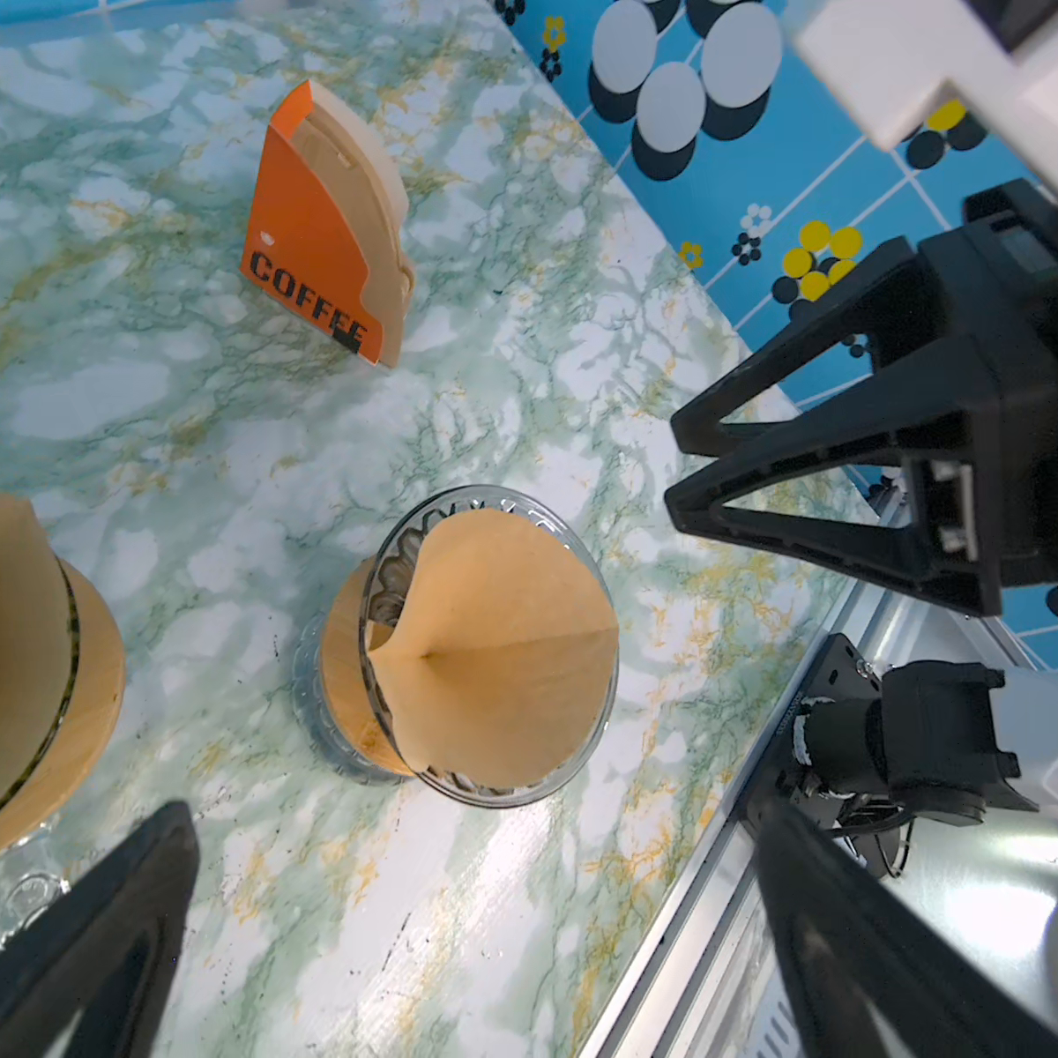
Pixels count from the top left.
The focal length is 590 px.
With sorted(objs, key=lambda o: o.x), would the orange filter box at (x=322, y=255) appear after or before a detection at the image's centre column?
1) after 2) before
2
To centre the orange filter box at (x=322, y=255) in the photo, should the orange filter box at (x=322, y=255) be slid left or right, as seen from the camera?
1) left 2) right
2
